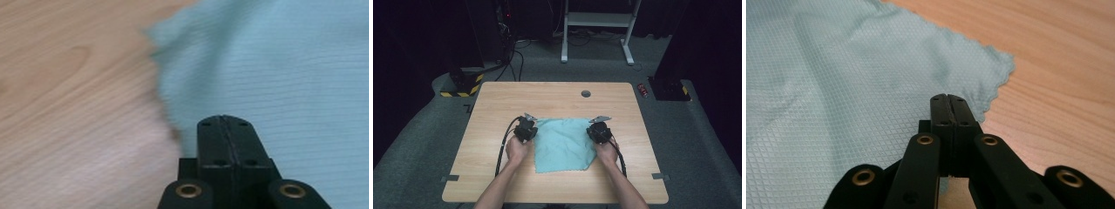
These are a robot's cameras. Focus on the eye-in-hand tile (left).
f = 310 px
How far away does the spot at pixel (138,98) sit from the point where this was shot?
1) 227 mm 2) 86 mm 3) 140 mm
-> 3)
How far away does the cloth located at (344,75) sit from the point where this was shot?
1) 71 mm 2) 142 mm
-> 2)
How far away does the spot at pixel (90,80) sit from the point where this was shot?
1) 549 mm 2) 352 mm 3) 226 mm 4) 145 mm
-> 4)
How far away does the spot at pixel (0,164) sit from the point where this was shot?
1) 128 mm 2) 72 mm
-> 1)
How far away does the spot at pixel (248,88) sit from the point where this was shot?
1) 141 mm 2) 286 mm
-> 1)
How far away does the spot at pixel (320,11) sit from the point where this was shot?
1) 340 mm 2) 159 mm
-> 2)
